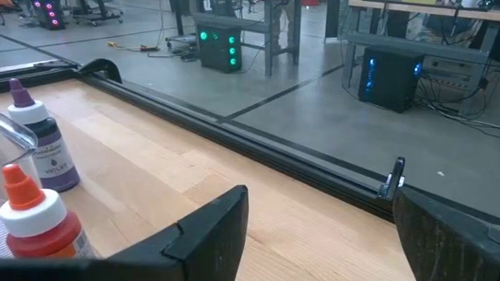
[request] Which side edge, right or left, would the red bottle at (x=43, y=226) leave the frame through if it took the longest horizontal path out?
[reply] right
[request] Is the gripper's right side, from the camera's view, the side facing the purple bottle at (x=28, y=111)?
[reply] no
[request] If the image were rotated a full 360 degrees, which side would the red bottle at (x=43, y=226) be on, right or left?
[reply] left
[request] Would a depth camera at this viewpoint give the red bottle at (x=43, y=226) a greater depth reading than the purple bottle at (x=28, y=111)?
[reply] no
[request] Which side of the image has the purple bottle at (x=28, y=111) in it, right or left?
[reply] left
